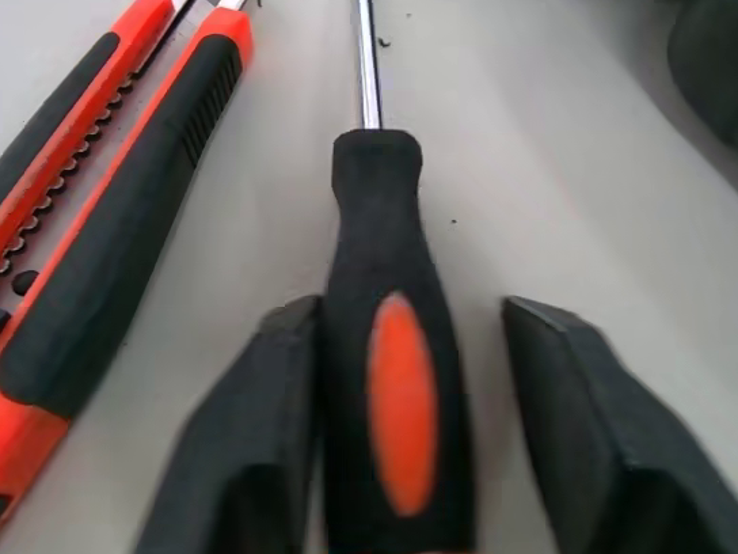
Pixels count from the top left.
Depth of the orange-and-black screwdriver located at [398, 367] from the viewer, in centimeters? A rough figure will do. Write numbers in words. Eight centimetres.
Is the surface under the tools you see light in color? Yes, it is pale.
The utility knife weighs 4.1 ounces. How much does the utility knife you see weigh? 4.1 ounces
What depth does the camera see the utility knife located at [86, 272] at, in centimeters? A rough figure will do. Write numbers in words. Nine centimetres.
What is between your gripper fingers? A screwdriver handle
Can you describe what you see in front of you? I see a black screwdriver with an orange oval on its handle, lying between my dark gripper fingers on a pale surface. To its left is a red-orange and black utility knife with a toothed track. Part of a dark, rounded object shows at the upper right.
